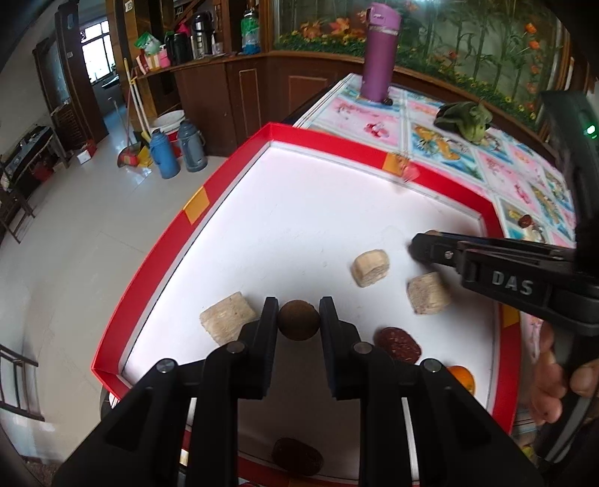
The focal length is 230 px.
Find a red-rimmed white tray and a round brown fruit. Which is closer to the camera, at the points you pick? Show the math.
Red-rimmed white tray: at (239, 175), depth ≈ 18.7 cm
Round brown fruit: at (298, 325), depth ≈ 10.5 cm
Depths: 10.5 < 18.7
Answer: round brown fruit
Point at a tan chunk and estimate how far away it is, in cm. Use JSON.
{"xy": [227, 317], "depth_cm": 10.4}
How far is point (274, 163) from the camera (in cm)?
20.7
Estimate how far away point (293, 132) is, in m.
0.208
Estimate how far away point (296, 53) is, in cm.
88.3
